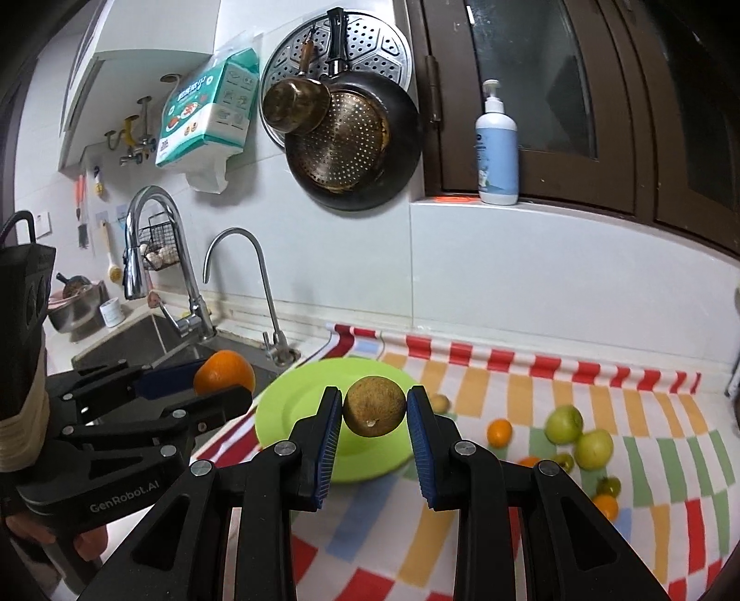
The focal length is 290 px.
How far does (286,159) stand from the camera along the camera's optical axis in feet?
1.320

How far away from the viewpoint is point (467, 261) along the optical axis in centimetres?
39.7

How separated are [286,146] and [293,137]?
25 millimetres

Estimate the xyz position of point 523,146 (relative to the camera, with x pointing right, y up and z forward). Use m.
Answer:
(0.234, 0.269, 0.343)

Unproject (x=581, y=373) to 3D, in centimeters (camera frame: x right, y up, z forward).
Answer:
(32.6, -8.7, 35.6)

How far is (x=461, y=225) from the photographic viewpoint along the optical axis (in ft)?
1.236

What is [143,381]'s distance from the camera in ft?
0.422

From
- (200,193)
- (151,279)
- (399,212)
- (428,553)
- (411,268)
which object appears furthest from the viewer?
(151,279)

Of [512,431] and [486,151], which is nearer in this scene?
[512,431]

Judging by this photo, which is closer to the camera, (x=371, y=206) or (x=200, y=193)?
(x=371, y=206)

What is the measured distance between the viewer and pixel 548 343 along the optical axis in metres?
0.387

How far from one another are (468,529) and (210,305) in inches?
32.50

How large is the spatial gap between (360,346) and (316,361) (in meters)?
0.105

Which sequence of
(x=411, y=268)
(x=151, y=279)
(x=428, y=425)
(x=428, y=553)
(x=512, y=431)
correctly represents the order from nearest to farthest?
(x=428, y=425)
(x=428, y=553)
(x=512, y=431)
(x=411, y=268)
(x=151, y=279)

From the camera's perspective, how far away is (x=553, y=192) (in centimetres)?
34.9

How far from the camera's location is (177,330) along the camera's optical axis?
54.2 cm

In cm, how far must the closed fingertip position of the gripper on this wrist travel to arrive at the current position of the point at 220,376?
9.2

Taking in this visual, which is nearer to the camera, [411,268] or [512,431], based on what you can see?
[512,431]

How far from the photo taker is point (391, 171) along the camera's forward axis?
1.153ft

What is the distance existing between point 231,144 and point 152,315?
0.749 meters

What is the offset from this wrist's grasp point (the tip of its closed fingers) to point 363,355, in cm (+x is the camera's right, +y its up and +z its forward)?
(-1.9, -2.9, 36.9)

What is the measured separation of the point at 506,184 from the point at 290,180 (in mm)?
360

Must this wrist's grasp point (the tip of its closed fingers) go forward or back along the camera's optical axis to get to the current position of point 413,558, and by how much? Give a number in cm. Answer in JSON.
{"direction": "forward", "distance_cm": 5.5}

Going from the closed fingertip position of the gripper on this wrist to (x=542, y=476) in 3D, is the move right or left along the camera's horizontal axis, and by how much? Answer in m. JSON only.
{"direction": "right", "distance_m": 0.047}

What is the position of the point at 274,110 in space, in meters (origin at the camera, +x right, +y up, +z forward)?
(-0.136, 0.285, 0.297)

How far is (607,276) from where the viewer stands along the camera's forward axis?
306 mm

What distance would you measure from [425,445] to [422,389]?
34 millimetres
